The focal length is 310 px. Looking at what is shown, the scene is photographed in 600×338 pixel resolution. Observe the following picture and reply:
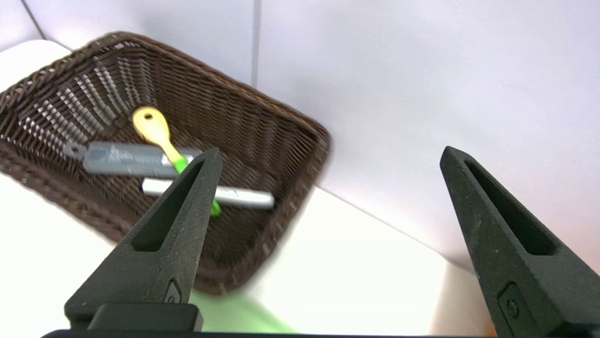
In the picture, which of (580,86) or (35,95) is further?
(35,95)

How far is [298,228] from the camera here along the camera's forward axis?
1.244ft

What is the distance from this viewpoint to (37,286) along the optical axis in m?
0.293

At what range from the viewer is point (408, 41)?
22.8 centimetres

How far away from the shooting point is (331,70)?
27.9cm

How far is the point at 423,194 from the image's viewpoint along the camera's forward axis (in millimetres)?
326

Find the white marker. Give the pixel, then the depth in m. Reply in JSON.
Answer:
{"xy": [234, 197], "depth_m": 0.352}

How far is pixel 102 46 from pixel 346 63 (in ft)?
0.921

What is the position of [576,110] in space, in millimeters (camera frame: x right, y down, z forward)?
(186, -39, 204)

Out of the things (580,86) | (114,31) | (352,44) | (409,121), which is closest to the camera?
(580,86)

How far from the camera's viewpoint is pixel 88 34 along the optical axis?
1.428 ft

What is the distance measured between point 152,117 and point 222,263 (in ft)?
0.643

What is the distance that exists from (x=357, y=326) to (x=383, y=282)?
0.197 ft

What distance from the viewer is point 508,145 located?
242mm

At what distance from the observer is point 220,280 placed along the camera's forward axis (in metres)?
0.227

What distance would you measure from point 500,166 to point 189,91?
334 millimetres

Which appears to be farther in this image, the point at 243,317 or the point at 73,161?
the point at 73,161

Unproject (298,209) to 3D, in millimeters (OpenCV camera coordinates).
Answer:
(-1, 35, 265)

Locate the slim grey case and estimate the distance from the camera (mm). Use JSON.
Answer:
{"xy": [123, 160], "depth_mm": 350}
